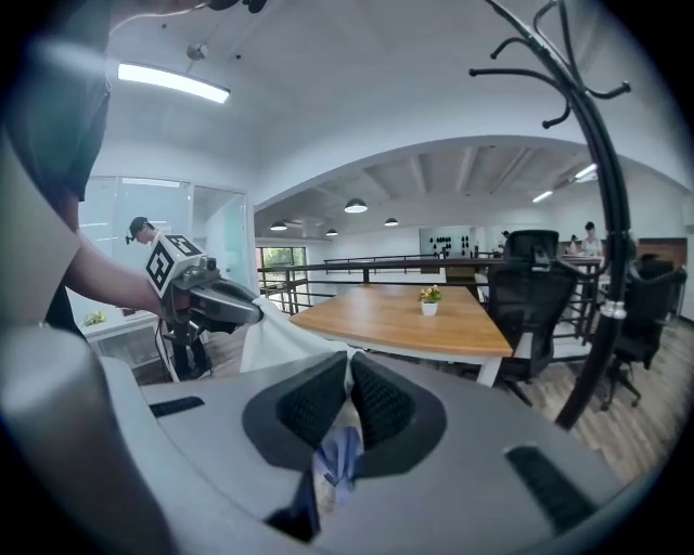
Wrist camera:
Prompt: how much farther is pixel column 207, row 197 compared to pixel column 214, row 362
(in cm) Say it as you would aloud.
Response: Fifty-five centimetres.

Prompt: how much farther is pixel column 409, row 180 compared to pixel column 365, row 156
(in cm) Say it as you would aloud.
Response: Three hundred twenty-four centimetres.

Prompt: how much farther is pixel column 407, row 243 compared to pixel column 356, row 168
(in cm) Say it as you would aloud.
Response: Four hundred seventy-six centimetres.

